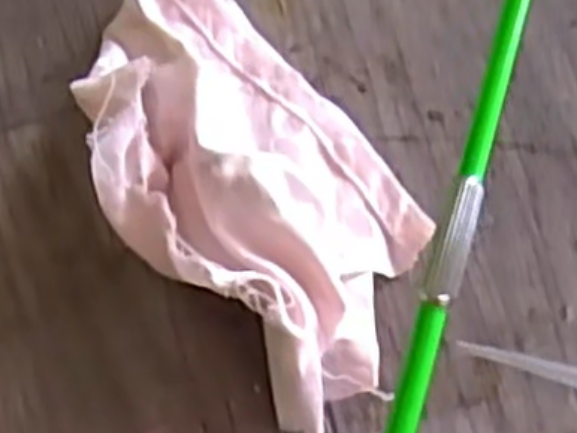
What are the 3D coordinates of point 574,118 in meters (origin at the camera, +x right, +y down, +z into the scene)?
(0.084, -0.029, 0.294)

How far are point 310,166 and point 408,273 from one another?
41 millimetres

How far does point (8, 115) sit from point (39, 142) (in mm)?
14

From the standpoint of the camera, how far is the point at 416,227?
28.3cm

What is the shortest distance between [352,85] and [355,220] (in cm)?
4.3

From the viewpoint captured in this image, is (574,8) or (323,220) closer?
(323,220)

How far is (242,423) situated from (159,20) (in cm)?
11.8

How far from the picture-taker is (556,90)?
0.296 m

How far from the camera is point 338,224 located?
0.280 m

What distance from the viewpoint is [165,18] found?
0.966 feet

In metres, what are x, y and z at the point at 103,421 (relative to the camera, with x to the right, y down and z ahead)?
(-0.050, 0.055, 0.272)

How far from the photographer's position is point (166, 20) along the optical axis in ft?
0.967

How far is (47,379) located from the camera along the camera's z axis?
27.7 centimetres

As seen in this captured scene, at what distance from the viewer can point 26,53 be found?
0.304 metres

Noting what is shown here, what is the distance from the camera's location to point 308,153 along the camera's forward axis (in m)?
0.284

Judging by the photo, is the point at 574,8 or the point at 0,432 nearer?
the point at 0,432

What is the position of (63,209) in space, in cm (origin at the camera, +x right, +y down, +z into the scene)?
(-6.5, -0.2, 29.1)

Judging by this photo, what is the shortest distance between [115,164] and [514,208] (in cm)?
11.3

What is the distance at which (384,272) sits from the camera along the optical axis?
279 millimetres

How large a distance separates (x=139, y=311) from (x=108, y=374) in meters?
0.019
